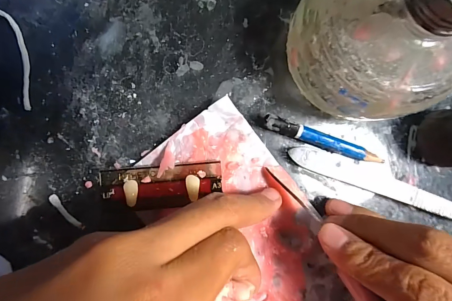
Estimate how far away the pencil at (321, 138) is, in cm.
15.3
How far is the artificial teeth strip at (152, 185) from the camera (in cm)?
14.5
